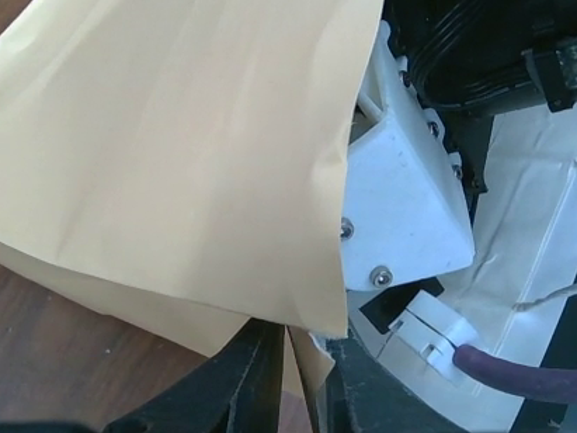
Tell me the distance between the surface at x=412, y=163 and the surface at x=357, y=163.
1.3 centimetres
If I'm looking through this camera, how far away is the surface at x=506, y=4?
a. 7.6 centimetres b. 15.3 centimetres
b.
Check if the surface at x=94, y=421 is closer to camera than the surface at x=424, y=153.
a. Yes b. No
b.
